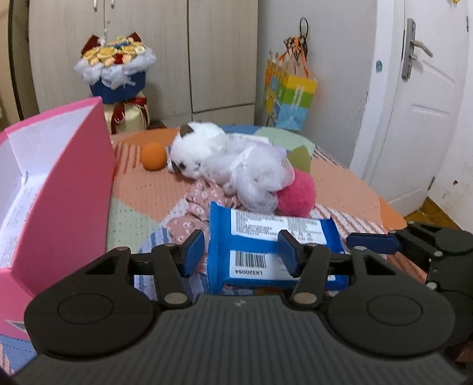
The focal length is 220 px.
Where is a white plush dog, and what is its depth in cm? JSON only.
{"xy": [197, 141], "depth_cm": 24.6}
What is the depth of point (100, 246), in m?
0.172
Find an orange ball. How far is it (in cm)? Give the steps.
Position in the image: (153, 158)
Edges: (153, 142), (153, 170)
Span in the image = 170 - 142 = 28 px
True span ~ 4.0 cm
Distance from the camera = focal length * true span / span in the image = 220 * 4.0 / 28 = 31.4 cm
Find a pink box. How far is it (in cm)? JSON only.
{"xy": [58, 157], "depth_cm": 11.9}
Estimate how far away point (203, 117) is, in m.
1.022
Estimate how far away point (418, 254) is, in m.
0.120
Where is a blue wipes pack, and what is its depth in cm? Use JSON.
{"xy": [244, 257], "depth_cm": 15.8}
